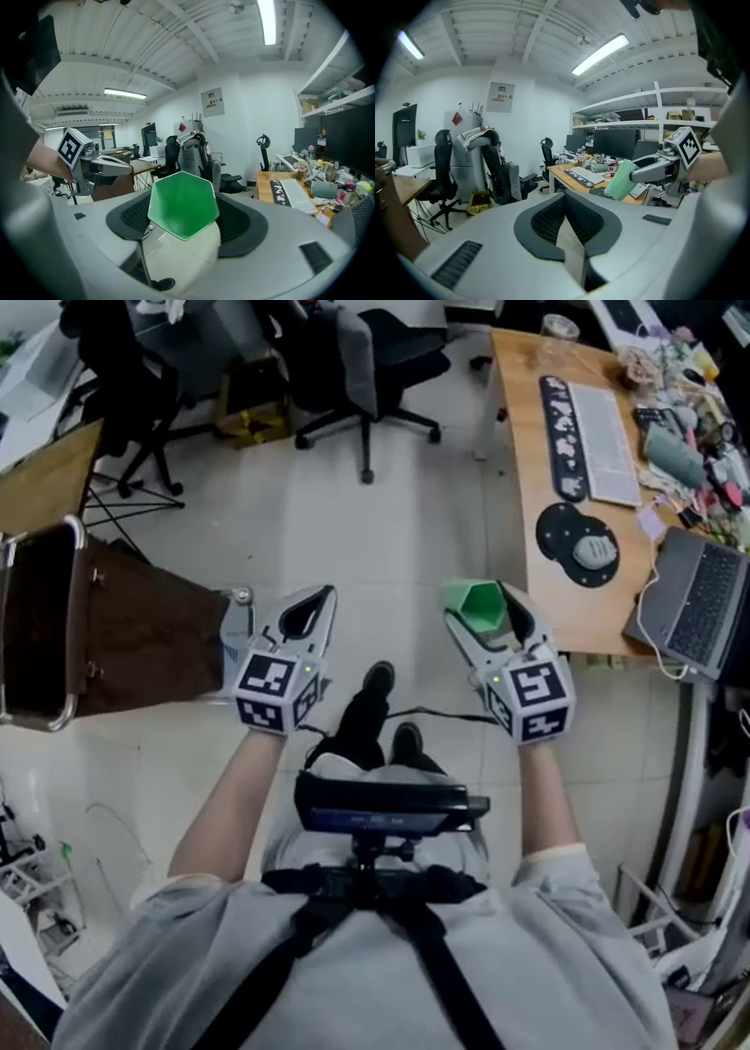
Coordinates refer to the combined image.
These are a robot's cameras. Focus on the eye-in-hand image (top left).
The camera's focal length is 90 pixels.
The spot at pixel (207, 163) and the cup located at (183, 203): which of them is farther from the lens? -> the spot at pixel (207, 163)
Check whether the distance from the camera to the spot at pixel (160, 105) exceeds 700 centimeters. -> no
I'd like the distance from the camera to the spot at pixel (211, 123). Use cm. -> roughly 181.2 centimeters
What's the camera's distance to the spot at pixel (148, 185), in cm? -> roughly 211.8 centimeters
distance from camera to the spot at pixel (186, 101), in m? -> roughly 2.329 meters
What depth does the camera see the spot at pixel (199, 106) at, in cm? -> roughly 209.1 centimeters
